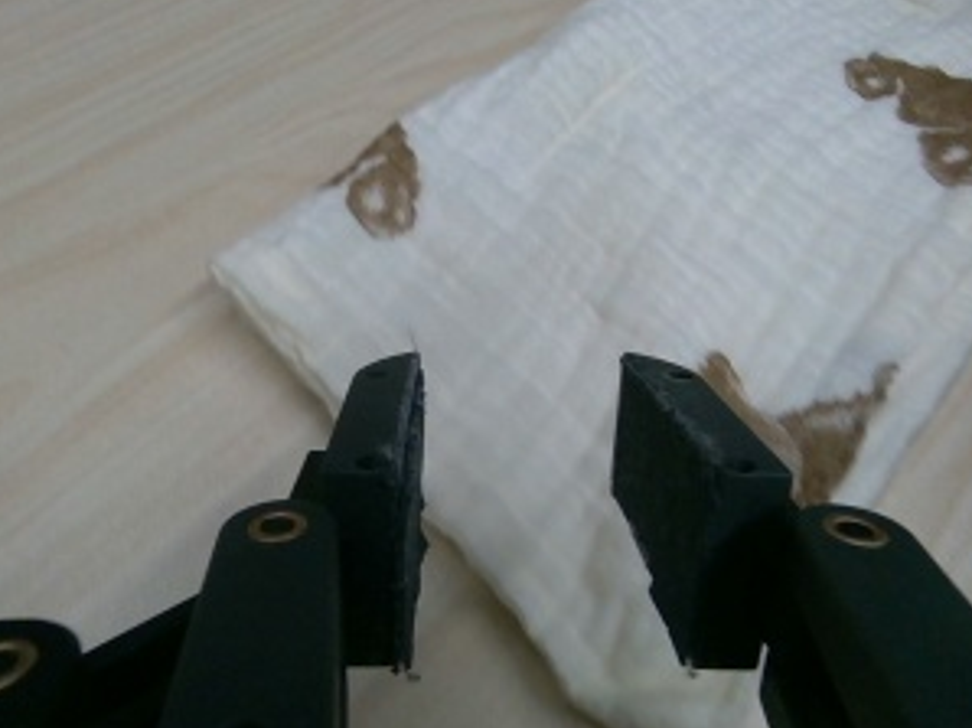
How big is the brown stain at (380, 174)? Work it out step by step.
Physical span: about 2.2 cm
Endpoints: (360, 153), (415, 213)
Apparent span = sqrt((415 - 360)^2 + (213 - 153)^2) = 81 px
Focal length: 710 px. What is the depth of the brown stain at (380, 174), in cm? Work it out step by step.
Distance from the camera = focal length * physical span / apparent span = 710 * 2.2 / 81 = 19.3 cm
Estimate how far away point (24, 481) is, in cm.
14.9
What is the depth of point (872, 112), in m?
0.231
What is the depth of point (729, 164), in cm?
21.3
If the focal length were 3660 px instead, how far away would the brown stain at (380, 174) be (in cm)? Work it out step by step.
Distance from the camera = focal length * physical span / apparent span = 3660 * 2.2 / 81 = 99.4 cm
